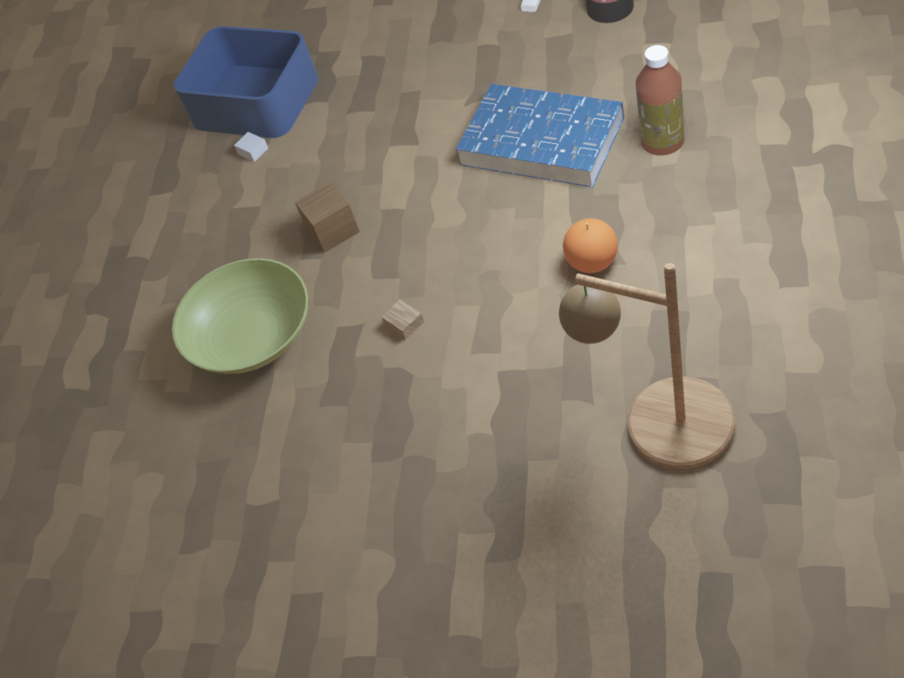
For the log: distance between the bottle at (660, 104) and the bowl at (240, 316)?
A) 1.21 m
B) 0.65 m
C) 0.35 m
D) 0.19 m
B

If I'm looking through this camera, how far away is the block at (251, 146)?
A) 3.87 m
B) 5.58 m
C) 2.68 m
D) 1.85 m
D

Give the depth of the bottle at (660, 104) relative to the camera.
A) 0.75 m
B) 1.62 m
B

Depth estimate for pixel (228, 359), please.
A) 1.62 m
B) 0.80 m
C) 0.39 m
A

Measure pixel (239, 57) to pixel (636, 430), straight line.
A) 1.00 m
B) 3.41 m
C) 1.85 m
A

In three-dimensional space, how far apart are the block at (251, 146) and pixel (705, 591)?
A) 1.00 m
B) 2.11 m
A

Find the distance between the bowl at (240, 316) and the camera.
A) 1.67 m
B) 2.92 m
A

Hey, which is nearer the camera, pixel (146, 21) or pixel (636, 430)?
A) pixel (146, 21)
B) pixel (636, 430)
B

